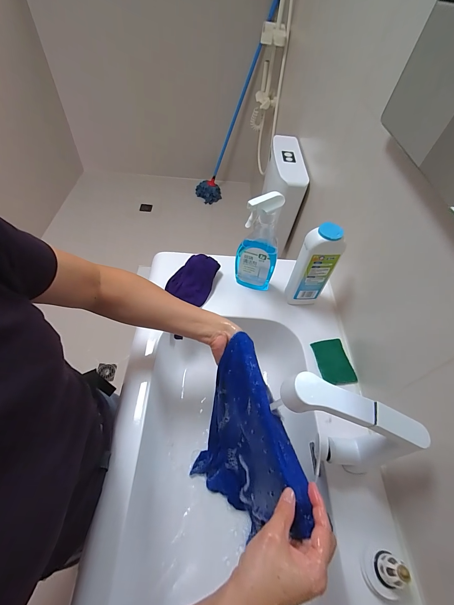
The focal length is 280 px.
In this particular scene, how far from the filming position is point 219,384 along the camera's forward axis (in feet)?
1.773

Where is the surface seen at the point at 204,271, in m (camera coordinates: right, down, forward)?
(-0.056, -0.078, 0.691)

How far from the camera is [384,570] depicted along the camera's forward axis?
394mm

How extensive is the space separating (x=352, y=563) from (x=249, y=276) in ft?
1.778

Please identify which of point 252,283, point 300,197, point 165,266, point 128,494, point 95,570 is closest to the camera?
point 95,570

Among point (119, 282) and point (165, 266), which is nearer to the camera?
point (119, 282)

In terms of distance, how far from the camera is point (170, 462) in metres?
0.590

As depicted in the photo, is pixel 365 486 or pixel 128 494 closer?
pixel 365 486

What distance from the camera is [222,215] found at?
2308mm

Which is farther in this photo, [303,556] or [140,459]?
[140,459]

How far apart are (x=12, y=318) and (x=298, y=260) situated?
0.517 meters

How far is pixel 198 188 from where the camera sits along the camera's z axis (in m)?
2.273

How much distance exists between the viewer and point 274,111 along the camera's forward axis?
5.165 feet

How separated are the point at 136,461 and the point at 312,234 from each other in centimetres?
59.2

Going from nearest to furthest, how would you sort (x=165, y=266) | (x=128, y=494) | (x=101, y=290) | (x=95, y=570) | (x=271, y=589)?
(x=271, y=589) < (x=101, y=290) < (x=95, y=570) < (x=128, y=494) < (x=165, y=266)

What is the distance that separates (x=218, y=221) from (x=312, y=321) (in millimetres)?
1821

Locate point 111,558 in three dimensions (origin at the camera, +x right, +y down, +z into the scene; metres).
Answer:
(-0.201, 0.445, 0.495)

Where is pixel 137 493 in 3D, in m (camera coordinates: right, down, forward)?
(-0.177, 0.378, 0.560)

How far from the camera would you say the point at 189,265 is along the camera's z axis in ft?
2.318

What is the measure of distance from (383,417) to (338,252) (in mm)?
324

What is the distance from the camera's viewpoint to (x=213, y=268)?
0.702 m

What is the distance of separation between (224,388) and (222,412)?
6.6 cm

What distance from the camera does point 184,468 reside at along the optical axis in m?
0.587
